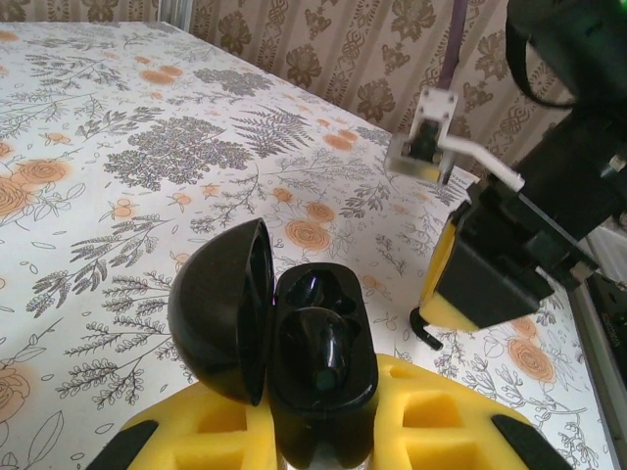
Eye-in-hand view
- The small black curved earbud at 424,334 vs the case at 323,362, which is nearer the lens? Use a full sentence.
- The nearer to the camera, of the small black curved earbud at 424,334 and the case at 323,362, is the case.
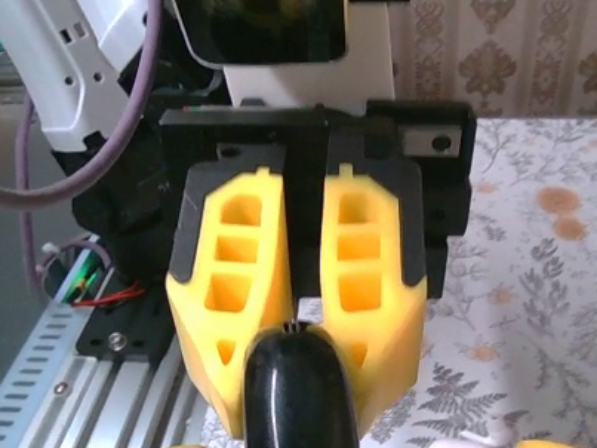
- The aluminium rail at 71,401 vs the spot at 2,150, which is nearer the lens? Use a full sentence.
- The nearer to the camera, of the aluminium rail at 71,401 and the spot at 2,150, is the aluminium rail at 71,401.
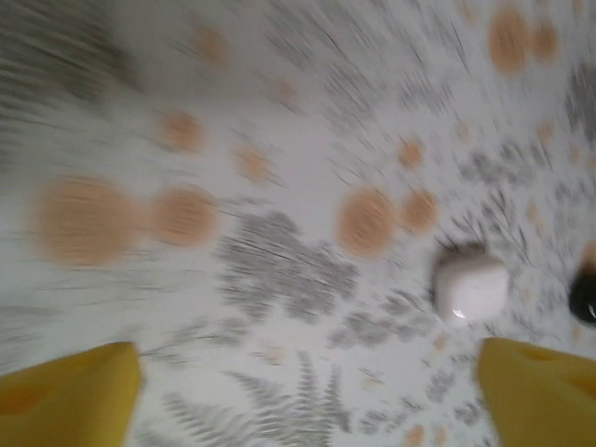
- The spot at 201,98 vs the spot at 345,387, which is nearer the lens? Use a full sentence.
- The nearer to the camera, of the spot at 201,98 and the spot at 345,387, is the spot at 201,98.
